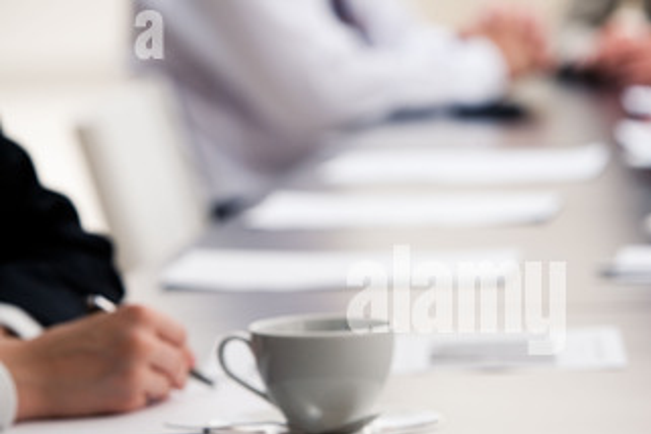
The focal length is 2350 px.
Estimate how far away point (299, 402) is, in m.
1.447
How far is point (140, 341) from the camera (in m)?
1.586
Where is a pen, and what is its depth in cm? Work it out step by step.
Position in the image: (114, 307)
Edges: (90, 297), (213, 384)
Apparent span = √((213 − 90)² + (384 − 297)²) = 151 px
Physical span ≈ 10.8 cm
Distance from the camera = focal length × physical span / apparent span = 2350 × 10.8 / 151 = 168.1 cm
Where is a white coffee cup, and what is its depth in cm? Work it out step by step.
Position in the image: (317, 370)
Edges: (218, 353), (386, 380)
Apparent span = √((386 − 218)² + (380 − 353)²) = 170 px
Physical span ≈ 10.5 cm
Distance from the camera = focal length × physical span / apparent span = 2350 × 10.5 / 170 = 145.1 cm
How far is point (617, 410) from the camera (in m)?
1.534
